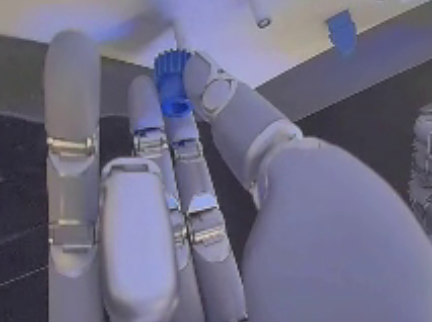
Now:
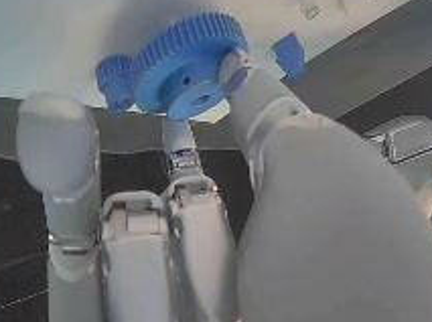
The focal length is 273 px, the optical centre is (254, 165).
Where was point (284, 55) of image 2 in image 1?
[339, 31]
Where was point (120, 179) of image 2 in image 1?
[122, 150]
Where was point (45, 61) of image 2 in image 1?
[108, 4]
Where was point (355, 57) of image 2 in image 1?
[384, 40]
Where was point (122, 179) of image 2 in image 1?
[124, 150]
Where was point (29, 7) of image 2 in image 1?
out of view
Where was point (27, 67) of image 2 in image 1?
[84, 10]
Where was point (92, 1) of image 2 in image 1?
out of view
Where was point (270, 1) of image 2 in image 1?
out of view
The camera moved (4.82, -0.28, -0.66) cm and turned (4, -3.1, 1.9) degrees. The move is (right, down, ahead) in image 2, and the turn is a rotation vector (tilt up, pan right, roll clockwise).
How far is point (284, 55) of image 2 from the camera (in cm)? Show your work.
In image 1: (339, 31)
Lens distortion: too large to triangulate
Depth ≈ 19.4 cm
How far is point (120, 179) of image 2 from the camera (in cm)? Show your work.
In image 1: (122, 150)
Lens distortion: too large to triangulate
Depth ≈ 61.4 cm
